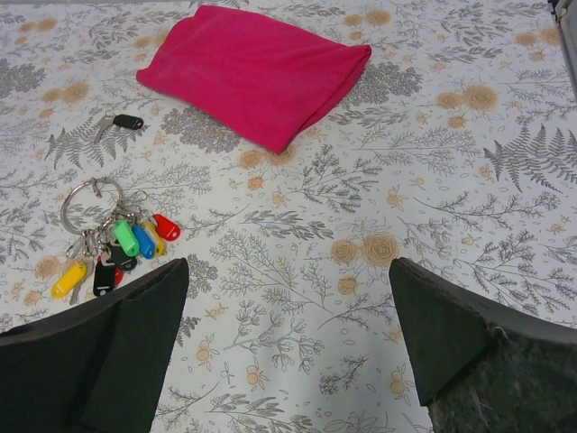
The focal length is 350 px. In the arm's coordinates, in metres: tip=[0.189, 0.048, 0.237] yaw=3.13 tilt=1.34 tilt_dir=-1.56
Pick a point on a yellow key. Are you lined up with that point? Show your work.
Yellow key: at (77, 271)
Spot straight below the gripper: (318, 342)
Offset right in the picture ≈ -0.282 m
Offset up in the picture ≈ 0.082 m
Picture right, in the arm's axes = (cos(yaw), sin(yaw)) = (cos(3.13), sin(3.13)) = (-1.000, 0.012)
Picture up, in the arm's axes = (-sin(yaw), cos(yaw)) = (-0.012, -1.000)
Move = offset right × picture right + offset up × picture up = -0.282 × (-1.000, 0.012) + 0.082 × (-0.012, -1.000) = (0.281, -0.085) m
Target = tip + move = (0.189, 0.048) + (0.281, -0.085) = (0.470, -0.037) m
Length of the move = √(0.281² + (-0.085)²) = 0.294 m
Lined up (within 0.02 m)? 0.294 ≥ 0.02, so no
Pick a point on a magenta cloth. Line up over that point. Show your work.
Magenta cloth: at (259, 72)
Spot straight below the gripper: (318, 342)
Offset right in the picture ≈ -0.073 m
Offset up in the picture ≈ 0.372 m
Picture right, in the arm's axes = (cos(yaw), sin(yaw)) = (cos(3.13), sin(3.13)) = (-1.000, 0.012)
Picture up, in the arm's axes = (-sin(yaw), cos(yaw)) = (-0.012, -1.000)
Move = offset right × picture right + offset up × picture up = -0.073 × (-1.000, 0.012) + 0.372 × (-0.012, -1.000) = (0.069, -0.373) m
Target = tip + move = (0.189, 0.048) + (0.069, -0.373) = (0.258, -0.325) m
Length of the move = √(0.069² + (-0.373)²) = 0.379 m
Lined up before the move (within 0.02 m)? 0.379 ≥ 0.02, so no
